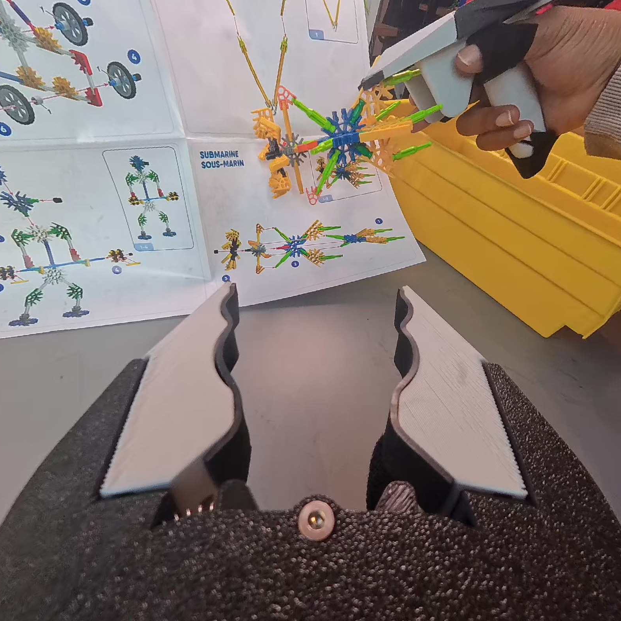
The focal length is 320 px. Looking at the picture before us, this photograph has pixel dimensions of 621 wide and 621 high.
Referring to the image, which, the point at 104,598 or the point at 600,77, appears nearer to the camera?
the point at 104,598

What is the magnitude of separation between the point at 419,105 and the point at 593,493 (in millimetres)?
290

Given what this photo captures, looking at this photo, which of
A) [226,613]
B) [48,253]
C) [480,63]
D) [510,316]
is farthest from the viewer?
[510,316]

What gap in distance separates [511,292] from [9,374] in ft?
1.28

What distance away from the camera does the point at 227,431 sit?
0.07 meters

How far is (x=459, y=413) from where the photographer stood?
7.4 cm

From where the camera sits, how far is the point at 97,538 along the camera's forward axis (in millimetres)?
53

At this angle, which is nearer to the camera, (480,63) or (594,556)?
(594,556)

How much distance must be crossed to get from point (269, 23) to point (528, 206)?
0.25m

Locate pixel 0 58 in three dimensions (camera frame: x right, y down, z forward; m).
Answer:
(-0.165, -0.134, 0.181)

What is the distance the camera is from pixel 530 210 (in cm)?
24.4

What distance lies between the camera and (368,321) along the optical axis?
0.27 meters

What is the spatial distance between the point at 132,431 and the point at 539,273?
304 mm

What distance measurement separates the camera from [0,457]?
175 millimetres

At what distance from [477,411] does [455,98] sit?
25.3 cm

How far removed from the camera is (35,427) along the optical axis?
18.7 cm

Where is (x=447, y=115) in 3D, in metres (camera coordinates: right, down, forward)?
(0.106, -0.148, 0.241)

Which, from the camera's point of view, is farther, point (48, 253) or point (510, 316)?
point (510, 316)

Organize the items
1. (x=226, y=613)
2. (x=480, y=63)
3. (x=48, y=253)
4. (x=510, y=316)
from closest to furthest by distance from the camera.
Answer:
1. (x=226, y=613)
2. (x=480, y=63)
3. (x=48, y=253)
4. (x=510, y=316)

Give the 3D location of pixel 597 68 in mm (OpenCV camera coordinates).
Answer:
(204, -171, 221)

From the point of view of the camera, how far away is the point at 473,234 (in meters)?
0.30

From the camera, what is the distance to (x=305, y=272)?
0.28 meters

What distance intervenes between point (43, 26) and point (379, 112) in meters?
0.21
